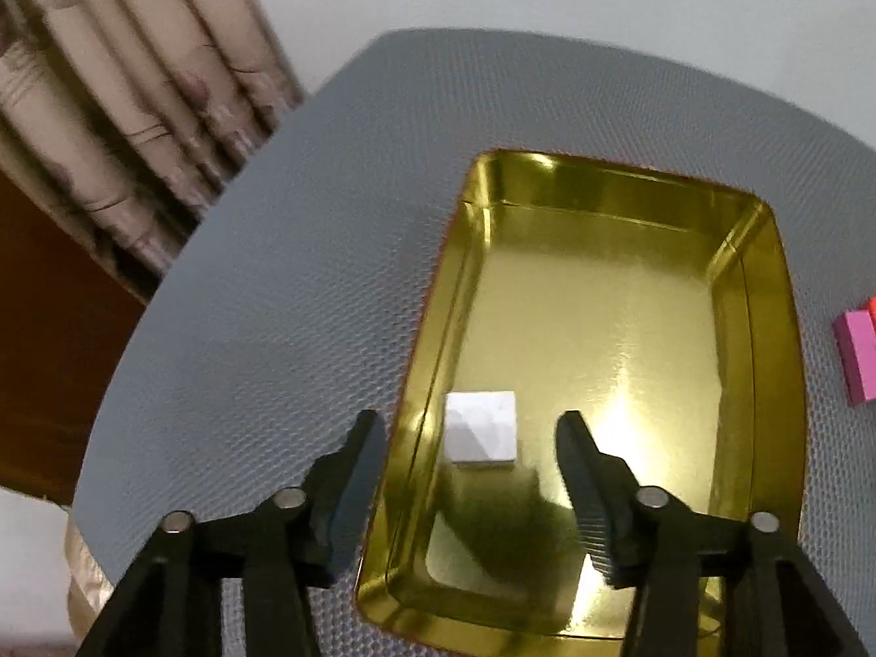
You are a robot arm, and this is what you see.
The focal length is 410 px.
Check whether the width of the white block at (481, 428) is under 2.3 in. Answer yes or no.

Yes

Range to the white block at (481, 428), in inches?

Approx. 6.0 in

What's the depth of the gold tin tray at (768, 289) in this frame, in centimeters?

Approx. 16.2 cm

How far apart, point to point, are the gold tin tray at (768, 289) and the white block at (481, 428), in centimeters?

Approx. 15.4 cm

